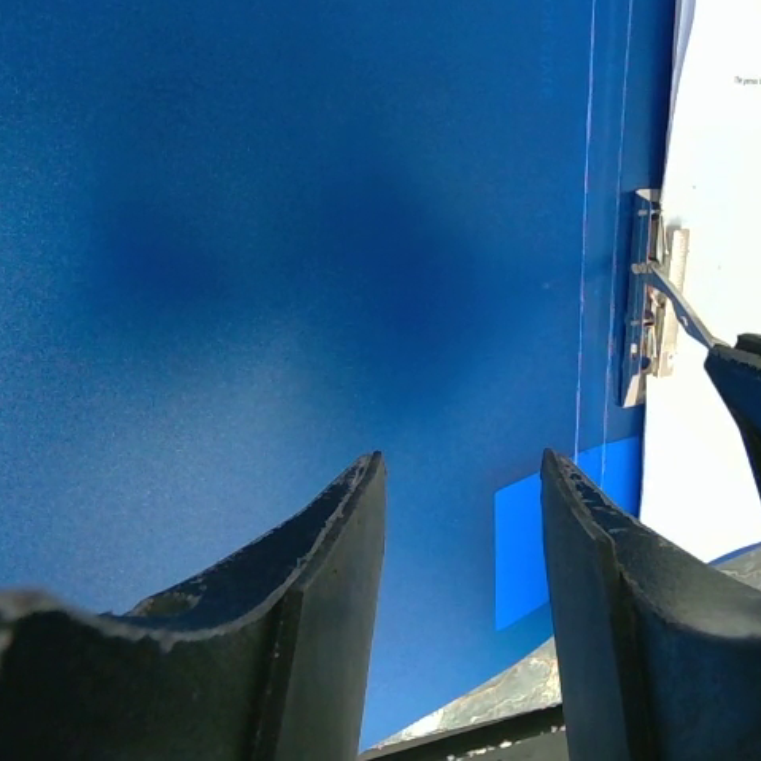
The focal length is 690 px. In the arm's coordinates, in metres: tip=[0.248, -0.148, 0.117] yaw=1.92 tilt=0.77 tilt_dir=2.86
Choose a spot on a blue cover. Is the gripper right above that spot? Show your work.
Blue cover: at (220, 232)
Spot straight below the gripper: (307, 360)
Error right in the image ~ -0.025 m
Error up in the image ~ 0.044 m
Image right, in the arm's axes = (cos(yaw), sin(yaw)) = (cos(1.92), sin(1.92)) = (-0.342, 0.940)
Image up, in the arm's axes = (-sin(yaw), cos(yaw)) = (-0.940, -0.342)
Move = error right * image right + error up * image up = -0.025 * (-0.342, 0.940) + 0.044 * (-0.940, -0.342) = (-0.033, -0.039) m
Target = tip + move = (0.248, -0.148) + (-0.033, -0.039) = (0.215, -0.187) m
Distance to move = sqrt((-0.033)**2 + (-0.039)**2) = 0.051 m
Lined up (within 0.02 m)? 0.051 >= 0.02, so no
